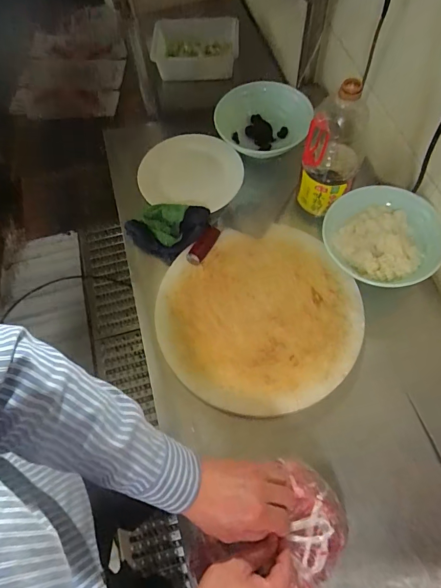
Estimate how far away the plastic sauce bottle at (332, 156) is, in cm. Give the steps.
Edges: (346, 79), (323, 216)
True span ≈ 27.1 cm
Apparent span = √((346 − 323)² + (216 − 79)²) = 139 px
Focal length ≈ 380 px
Depth = focal length × true span / apparent span = 380 × 27.1 / 139 = 74.1 cm
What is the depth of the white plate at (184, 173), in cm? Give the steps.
Edges: (137, 173), (244, 173)
True span ≈ 25.8 cm
Apparent span = 244 − 137 = 107 px
Depth = focal length × true span / apparent span = 380 × 25.8 / 107 = 91.6 cm
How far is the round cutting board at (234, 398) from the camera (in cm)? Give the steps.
Edges: (153, 318), (365, 319)
True span ≈ 40.4 cm
Apparent span = √((365 − 153)² + (319 − 318)²) = 212 px
Depth = focal length × true span / apparent span = 380 × 40.4 / 212 = 72.4 cm
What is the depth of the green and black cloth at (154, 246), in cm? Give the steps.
Edges: (126, 234), (210, 214)
True span ≈ 18.7 cm
Apparent span = √((210 − 126)² + (234 − 214)²) = 86 px
Depth = focal length × true span / apparent span = 380 × 18.7 / 86 = 82.6 cm
